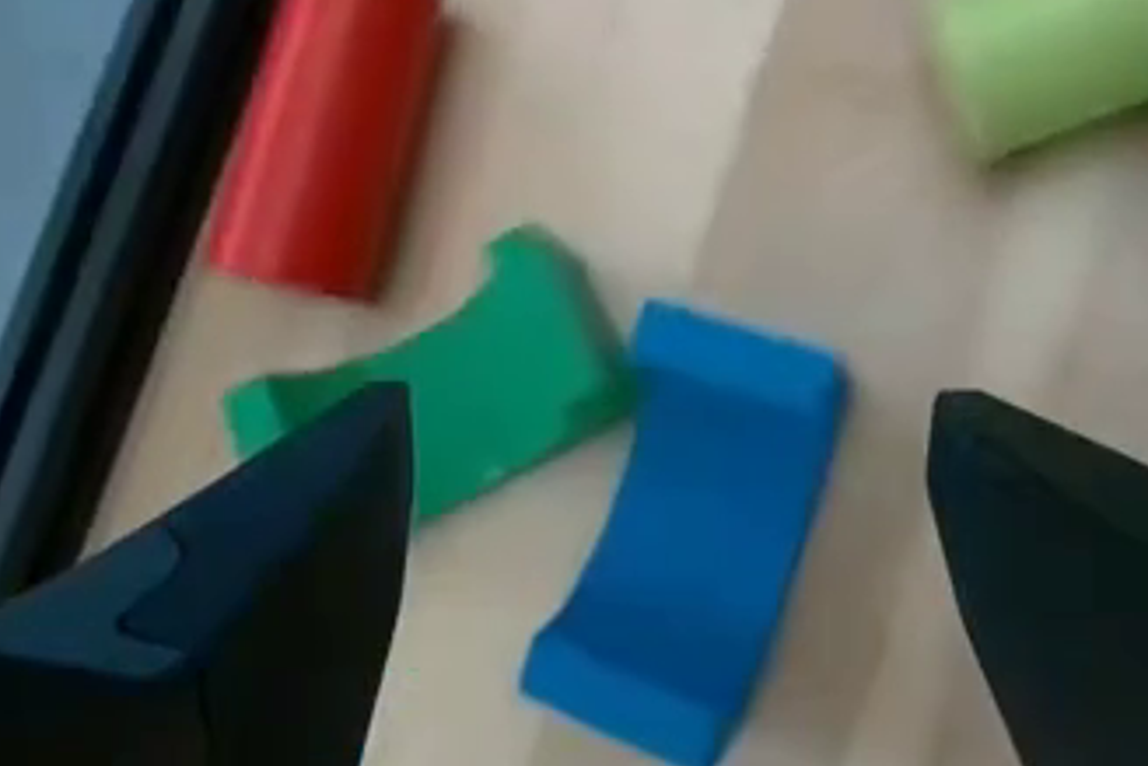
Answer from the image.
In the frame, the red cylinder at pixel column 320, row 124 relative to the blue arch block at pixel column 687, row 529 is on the left.
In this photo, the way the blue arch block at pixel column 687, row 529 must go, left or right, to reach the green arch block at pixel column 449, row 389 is left.
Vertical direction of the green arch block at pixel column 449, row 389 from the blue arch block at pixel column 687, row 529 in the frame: up
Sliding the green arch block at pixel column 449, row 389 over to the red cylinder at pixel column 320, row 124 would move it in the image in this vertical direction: up.
